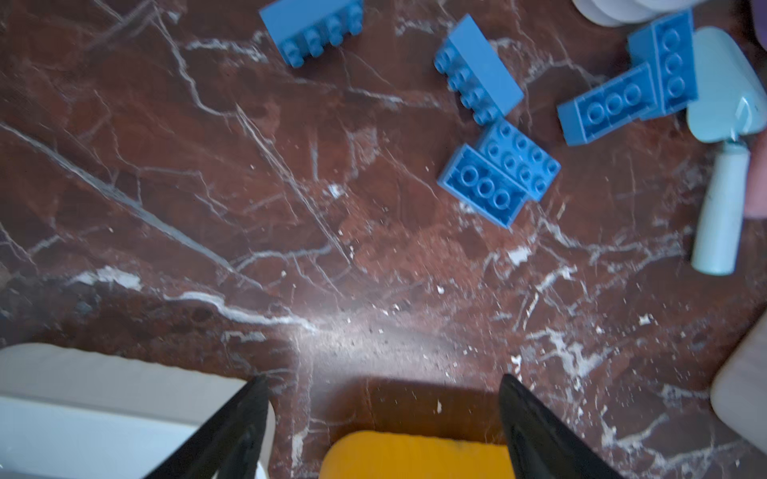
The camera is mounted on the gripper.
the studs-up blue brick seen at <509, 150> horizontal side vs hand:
right
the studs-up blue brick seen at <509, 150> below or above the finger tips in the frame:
above
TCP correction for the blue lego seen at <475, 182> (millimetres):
right by 75; up by 31
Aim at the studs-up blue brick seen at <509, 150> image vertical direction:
up
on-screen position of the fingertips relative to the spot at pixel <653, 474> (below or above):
above
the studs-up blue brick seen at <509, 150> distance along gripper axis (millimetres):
153
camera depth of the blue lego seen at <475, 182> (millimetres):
207
